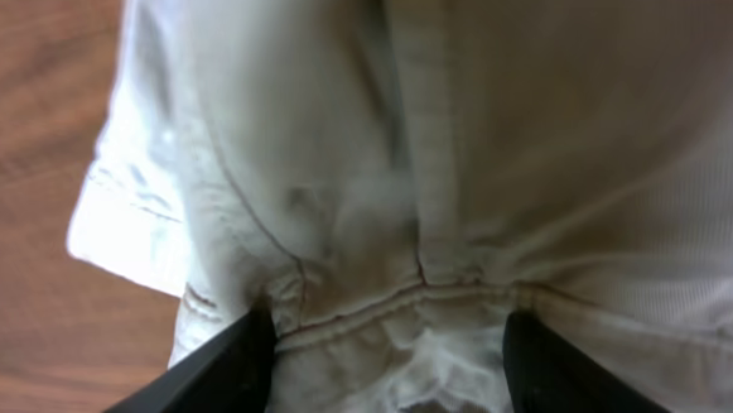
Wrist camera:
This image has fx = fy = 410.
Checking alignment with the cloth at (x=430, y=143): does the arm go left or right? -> right
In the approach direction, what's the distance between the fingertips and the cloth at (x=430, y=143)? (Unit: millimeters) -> 32
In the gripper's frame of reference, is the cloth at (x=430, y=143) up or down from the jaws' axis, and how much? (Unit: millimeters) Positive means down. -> -36
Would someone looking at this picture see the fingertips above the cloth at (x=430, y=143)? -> no
